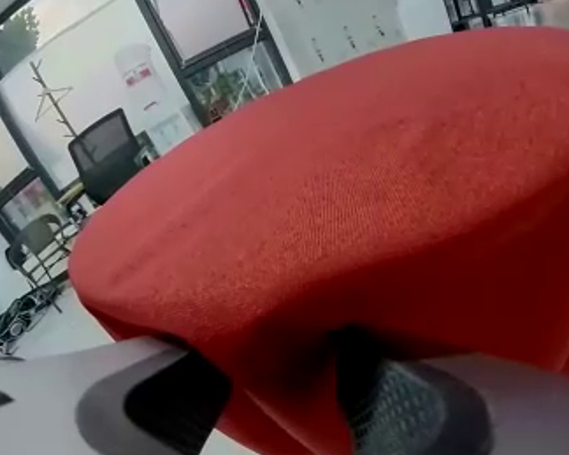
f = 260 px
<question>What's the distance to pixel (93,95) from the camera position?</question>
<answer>1.91 meters</answer>
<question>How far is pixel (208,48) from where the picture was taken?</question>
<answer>2.05 meters</answer>
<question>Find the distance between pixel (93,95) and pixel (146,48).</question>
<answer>0.81 meters</answer>
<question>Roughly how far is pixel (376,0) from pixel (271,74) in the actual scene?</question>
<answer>1.16 meters</answer>
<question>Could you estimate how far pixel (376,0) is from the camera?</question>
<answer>1.54 meters</answer>
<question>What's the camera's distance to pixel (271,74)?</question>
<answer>2.30 meters</answer>
